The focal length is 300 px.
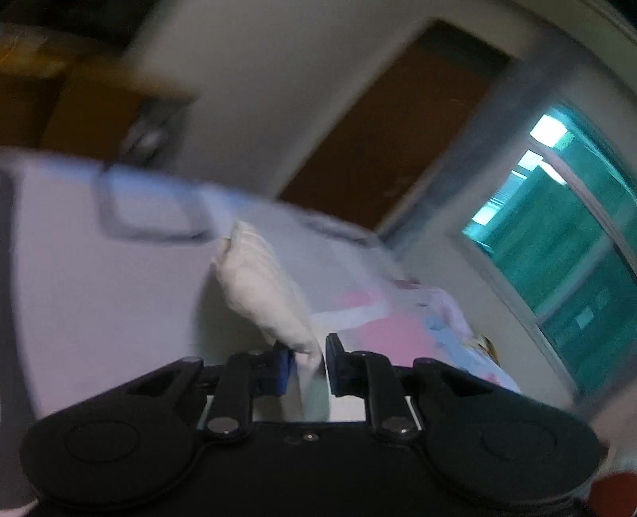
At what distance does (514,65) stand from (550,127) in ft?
1.589

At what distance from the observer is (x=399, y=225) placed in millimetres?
1742

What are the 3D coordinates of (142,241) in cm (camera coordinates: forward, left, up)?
(22.1, 14.6, 2.7)

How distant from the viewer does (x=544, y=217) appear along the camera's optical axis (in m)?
1.463

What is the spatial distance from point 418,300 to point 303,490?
615mm

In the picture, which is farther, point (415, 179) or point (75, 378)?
point (415, 179)

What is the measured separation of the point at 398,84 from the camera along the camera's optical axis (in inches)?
67.86

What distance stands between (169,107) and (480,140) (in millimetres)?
1691

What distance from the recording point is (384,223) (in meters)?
1.841

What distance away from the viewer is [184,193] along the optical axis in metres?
0.316

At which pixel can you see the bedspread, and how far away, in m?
(99, 286), 0.166 m

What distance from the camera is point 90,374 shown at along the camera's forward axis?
0.407 ft

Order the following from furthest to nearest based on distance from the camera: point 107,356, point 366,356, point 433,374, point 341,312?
point 341,312
point 107,356
point 366,356
point 433,374

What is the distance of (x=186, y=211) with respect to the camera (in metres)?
0.293

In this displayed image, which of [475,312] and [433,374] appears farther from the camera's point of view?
[475,312]

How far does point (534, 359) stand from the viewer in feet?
4.839

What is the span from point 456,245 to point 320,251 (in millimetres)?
1562

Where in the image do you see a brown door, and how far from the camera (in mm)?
(390, 131), 1780 mm

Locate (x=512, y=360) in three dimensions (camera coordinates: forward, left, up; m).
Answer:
(1.539, -1.259, -0.556)
